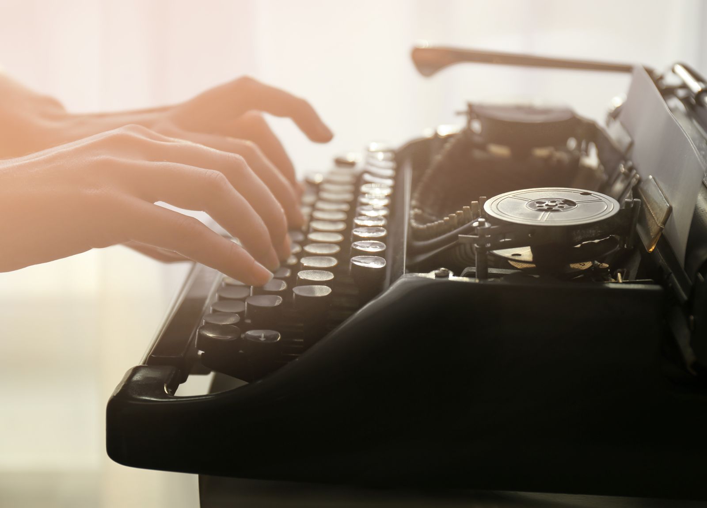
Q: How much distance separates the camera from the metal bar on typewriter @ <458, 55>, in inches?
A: 21.1
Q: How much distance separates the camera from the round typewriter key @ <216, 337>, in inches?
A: 14.0
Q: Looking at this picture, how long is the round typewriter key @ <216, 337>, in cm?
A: 1.4
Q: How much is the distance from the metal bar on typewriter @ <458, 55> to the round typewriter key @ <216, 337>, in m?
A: 0.237
